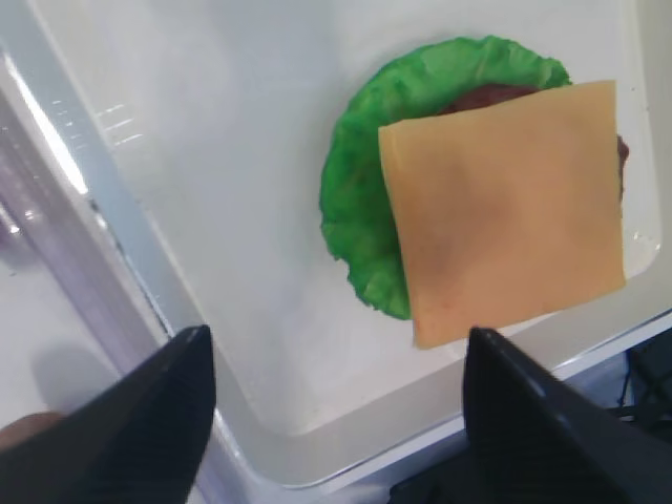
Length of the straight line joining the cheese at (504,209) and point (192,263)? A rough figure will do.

12 centimeters.

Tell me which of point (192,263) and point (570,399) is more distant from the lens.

Point (192,263).

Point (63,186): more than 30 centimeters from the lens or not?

No.

